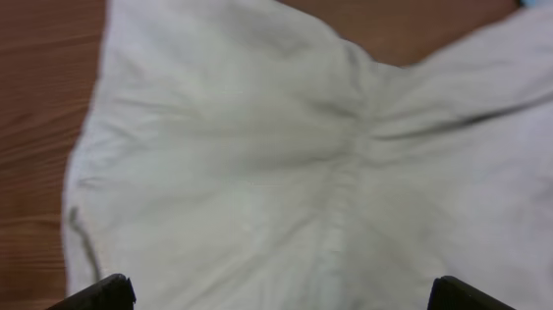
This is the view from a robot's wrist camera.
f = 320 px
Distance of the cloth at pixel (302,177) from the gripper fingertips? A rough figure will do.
approx. 8 inches
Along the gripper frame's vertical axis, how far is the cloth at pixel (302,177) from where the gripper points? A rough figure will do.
2 inches down
